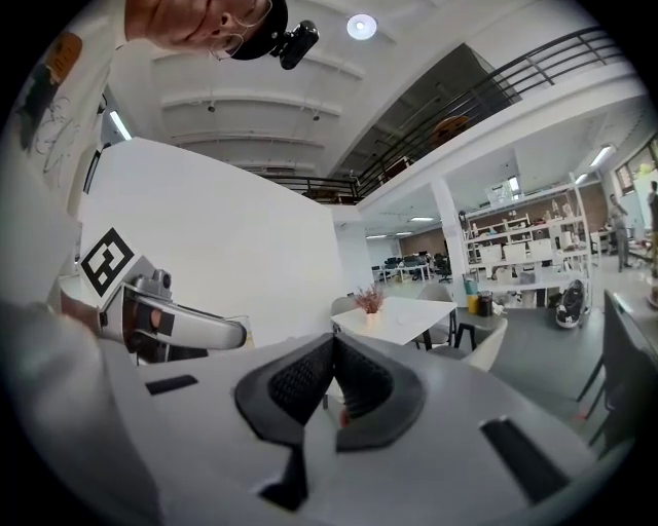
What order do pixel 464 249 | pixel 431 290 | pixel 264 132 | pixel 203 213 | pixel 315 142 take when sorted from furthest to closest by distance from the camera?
pixel 315 142 → pixel 264 132 → pixel 464 249 → pixel 431 290 → pixel 203 213

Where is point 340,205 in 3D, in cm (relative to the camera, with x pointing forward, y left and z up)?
(439.7, -28.7, 156.9)

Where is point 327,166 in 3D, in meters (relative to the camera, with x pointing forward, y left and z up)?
(5.875, 0.148, 3.844)

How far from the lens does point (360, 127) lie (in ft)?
12.330

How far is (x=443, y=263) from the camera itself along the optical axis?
543.7 cm

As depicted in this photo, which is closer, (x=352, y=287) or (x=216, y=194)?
(x=216, y=194)

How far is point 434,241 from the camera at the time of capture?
569.1 centimetres

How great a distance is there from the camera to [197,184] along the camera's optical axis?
3.662 ft

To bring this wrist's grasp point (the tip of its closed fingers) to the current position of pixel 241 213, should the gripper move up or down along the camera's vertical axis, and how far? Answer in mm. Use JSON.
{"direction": "up", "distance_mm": 521}

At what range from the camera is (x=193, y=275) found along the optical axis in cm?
103.3

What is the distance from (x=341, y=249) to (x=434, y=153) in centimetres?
397.0

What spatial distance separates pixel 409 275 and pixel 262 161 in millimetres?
8136

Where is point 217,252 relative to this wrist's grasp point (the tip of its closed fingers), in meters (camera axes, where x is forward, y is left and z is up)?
(1.096, 1.006, 0.117)

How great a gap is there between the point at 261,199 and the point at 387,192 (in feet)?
9.449

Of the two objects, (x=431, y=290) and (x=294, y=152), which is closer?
(x=431, y=290)

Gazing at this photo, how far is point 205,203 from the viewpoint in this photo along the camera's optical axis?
3.806ft

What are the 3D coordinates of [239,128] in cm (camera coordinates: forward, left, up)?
(381.3, 308.3, 438.2)

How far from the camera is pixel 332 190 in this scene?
4508mm

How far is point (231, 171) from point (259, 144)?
505.3cm

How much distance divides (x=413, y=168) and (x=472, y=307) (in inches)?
105.38

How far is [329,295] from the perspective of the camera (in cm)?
200.3

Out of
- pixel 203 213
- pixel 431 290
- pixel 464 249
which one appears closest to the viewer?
pixel 203 213

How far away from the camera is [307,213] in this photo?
2.040m

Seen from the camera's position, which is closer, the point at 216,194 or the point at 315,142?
the point at 216,194

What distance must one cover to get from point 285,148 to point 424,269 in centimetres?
771.0

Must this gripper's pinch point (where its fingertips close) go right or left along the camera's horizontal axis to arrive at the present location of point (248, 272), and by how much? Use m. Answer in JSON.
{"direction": "left", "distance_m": 0.777}

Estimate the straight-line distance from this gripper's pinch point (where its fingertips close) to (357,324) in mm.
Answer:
998
